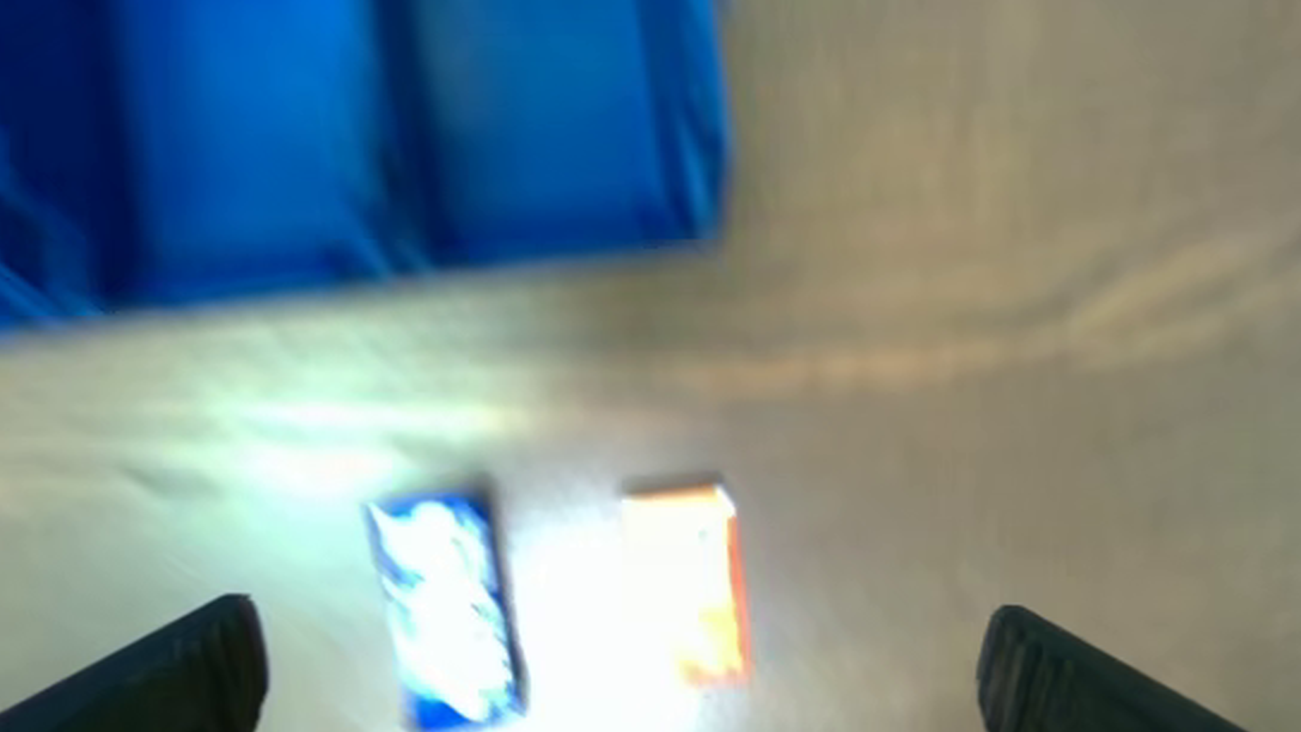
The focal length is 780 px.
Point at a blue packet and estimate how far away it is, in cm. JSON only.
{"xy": [443, 611], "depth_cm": 26.9}
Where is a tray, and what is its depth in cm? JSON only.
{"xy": [290, 101], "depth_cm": 26.9}
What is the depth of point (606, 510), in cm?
28.1
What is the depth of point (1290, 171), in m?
0.315
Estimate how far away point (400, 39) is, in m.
0.271
